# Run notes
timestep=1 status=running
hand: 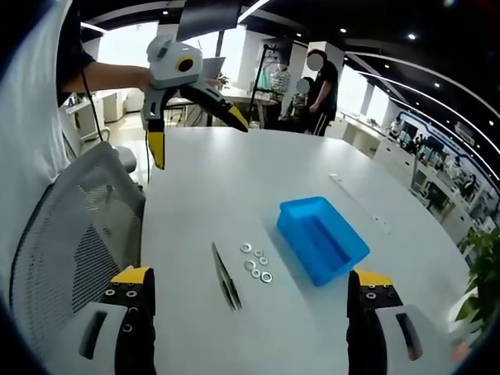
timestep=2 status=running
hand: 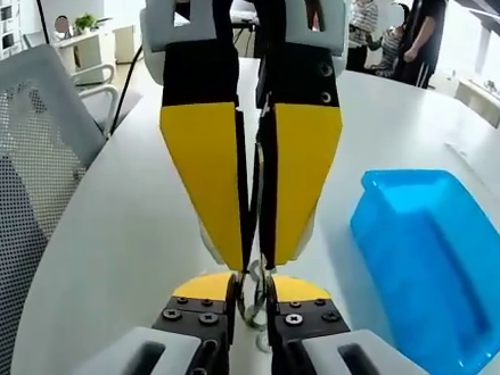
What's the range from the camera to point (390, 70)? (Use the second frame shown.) Approximately 63.2 inches
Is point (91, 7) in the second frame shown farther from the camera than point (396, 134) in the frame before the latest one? No
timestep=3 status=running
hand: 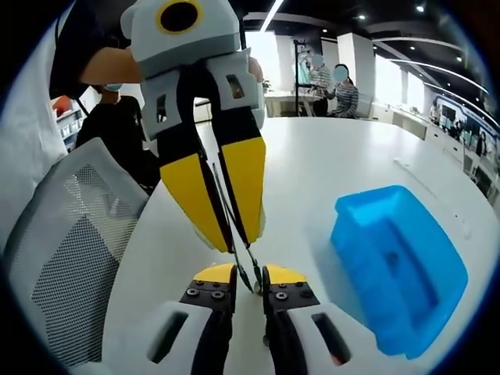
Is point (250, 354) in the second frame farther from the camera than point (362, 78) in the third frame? No
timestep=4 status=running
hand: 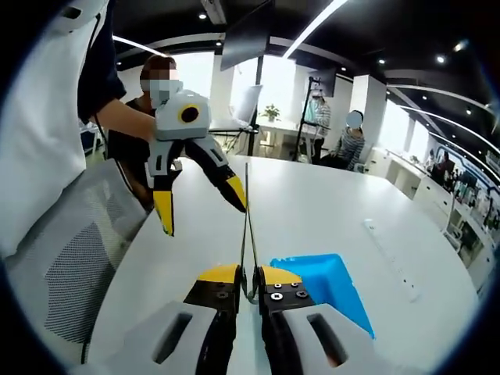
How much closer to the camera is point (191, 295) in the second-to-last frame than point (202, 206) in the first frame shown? 11.4 inches
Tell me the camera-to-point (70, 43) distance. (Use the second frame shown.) Approximately 79.0 inches
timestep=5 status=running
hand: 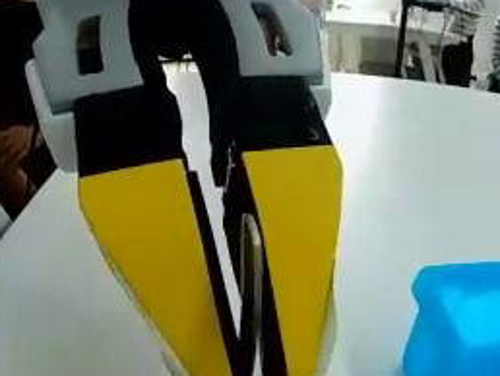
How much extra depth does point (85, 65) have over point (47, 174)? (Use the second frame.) Approximately 88.4 inches
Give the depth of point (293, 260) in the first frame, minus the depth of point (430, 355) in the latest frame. 5.6 inches
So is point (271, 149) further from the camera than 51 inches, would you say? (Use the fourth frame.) Yes
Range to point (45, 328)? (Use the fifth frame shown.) Approximately 7.6 inches
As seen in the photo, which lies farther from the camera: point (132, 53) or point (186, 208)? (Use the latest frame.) Point (132, 53)
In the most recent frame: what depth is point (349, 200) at Approximately 12.3 inches
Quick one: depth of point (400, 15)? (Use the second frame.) Approximately 49.4 inches
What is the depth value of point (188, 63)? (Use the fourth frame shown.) Approximately 121.2 inches
